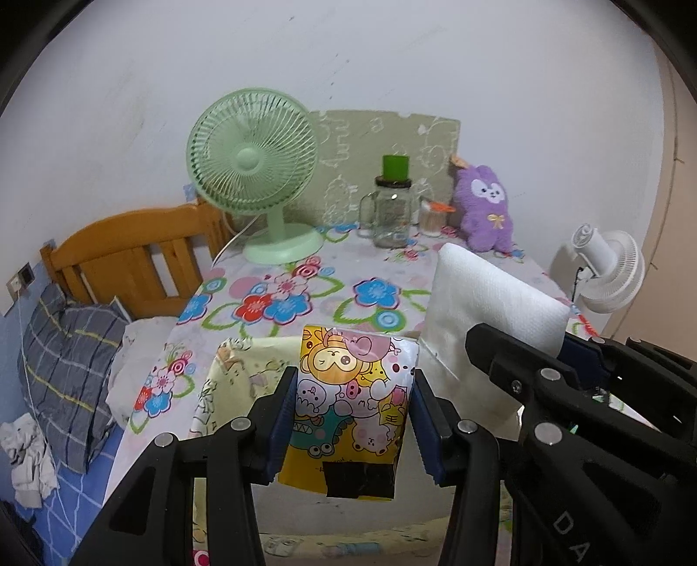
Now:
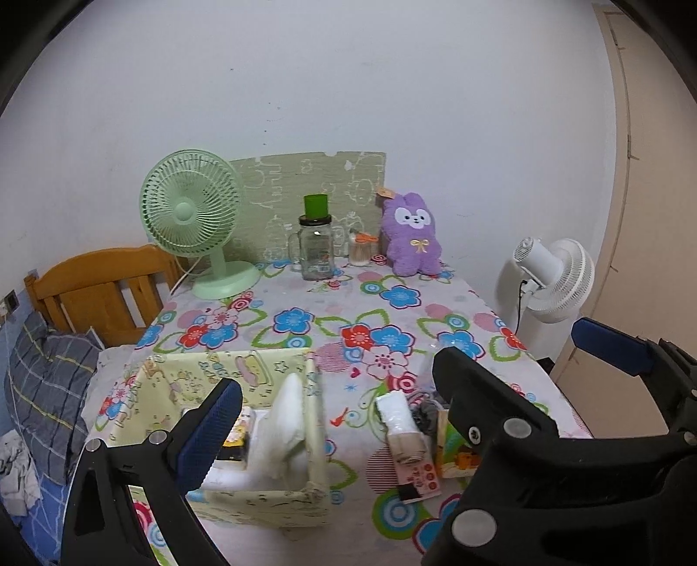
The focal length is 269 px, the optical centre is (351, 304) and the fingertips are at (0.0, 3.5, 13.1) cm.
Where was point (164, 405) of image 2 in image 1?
[243, 405]
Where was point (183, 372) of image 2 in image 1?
[275, 362]
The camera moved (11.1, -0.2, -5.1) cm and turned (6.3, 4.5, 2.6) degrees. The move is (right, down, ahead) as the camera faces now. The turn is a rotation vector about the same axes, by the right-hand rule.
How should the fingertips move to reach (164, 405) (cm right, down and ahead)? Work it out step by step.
Match in image 1: (243, 405)
Lens distortion: too large to triangulate
Depth by eye: about 24.0 cm
Right of the camera: about -21.7 cm
Down from the camera: about 11.8 cm
Offset = (right, down, depth) - fingertips = (-21.7, 11.8, 24.0) - (0.0, 3.5, 13.1) = (-21.7, 8.3, 10.9) cm
Would closing now pinch that exact spot? no
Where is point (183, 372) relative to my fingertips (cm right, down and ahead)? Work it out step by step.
Match in image 1: (275, 362)
Lens distortion: too large to triangulate
Depth by eye: about 25.1 cm
Right of the camera: about -18.8 cm
Down from the camera: about 7.6 cm
Offset = (right, down, depth) - fingertips = (-18.8, 7.6, 25.1) - (0.0, 3.5, 13.1) = (-18.8, 4.1, 12.0) cm
Would closing now pinch that exact spot? no
